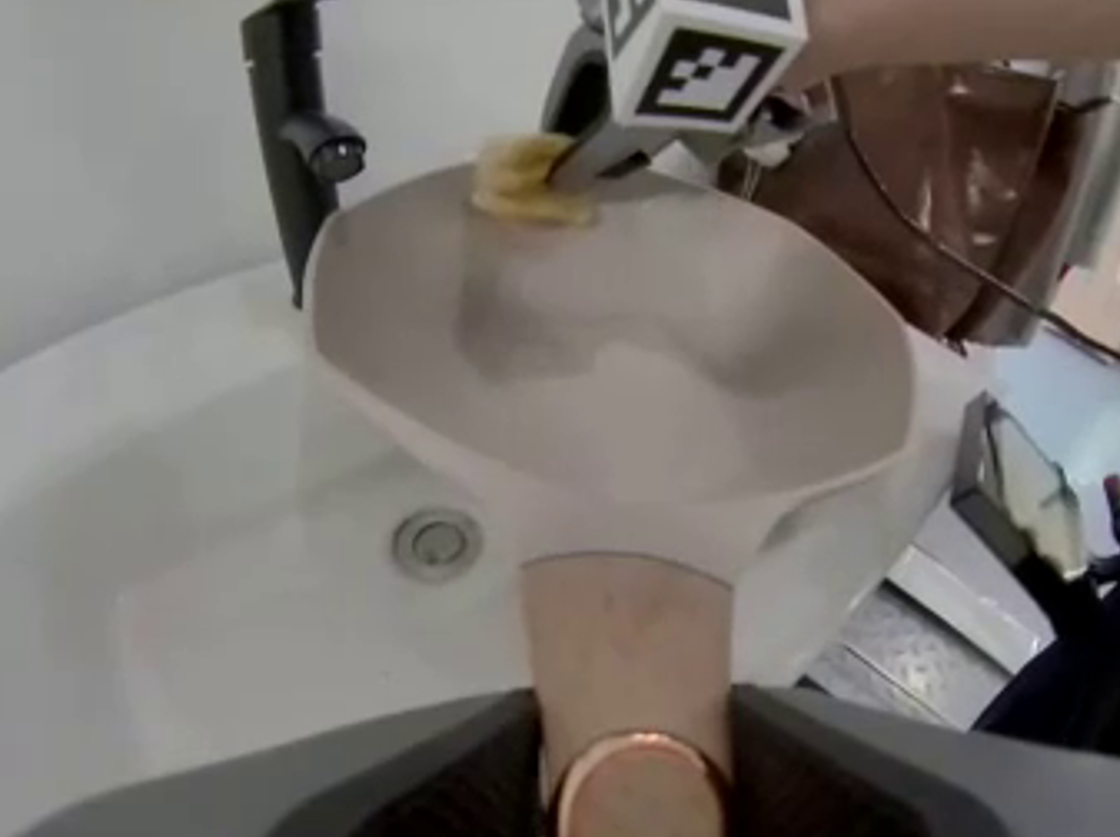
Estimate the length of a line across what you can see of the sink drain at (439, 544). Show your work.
Real size ≈ 6.1 cm
Opposite edges: (390, 544), (480, 544)
Apparent size = 480 - 390 = 90 px
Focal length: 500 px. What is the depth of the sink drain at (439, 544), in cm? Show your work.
Distance from the camera = focal length × real size / apparent size = 500 × 6.1 / 90 = 33.9 cm
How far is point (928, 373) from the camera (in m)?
0.317
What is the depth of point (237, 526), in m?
0.287
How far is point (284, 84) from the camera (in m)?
0.199
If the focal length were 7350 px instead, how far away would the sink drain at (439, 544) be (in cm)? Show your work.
Distance from the camera = focal length × real size / apparent size = 7350 × 6.1 / 90 = 498.2 cm
